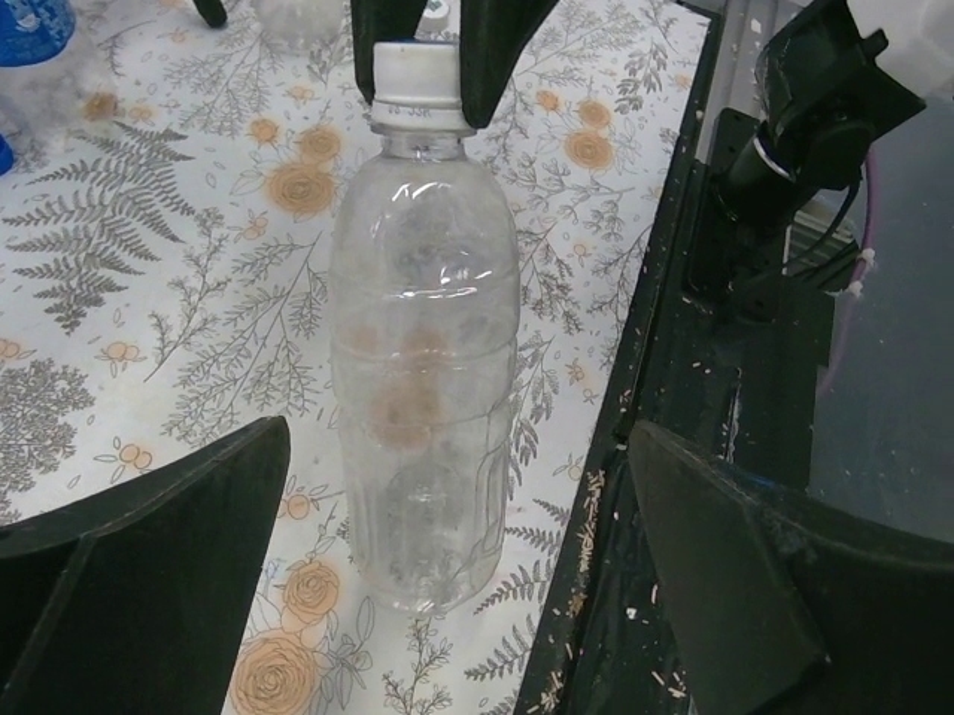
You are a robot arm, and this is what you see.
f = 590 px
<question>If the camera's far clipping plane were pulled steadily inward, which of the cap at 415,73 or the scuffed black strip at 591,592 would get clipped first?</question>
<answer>The scuffed black strip.</answer>
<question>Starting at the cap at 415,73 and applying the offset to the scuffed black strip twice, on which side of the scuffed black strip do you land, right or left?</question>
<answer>Right.</answer>
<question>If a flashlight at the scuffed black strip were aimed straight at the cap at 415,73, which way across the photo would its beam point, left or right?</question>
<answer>Left.</answer>
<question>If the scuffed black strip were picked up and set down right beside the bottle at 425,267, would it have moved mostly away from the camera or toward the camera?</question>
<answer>Toward the camera.</answer>
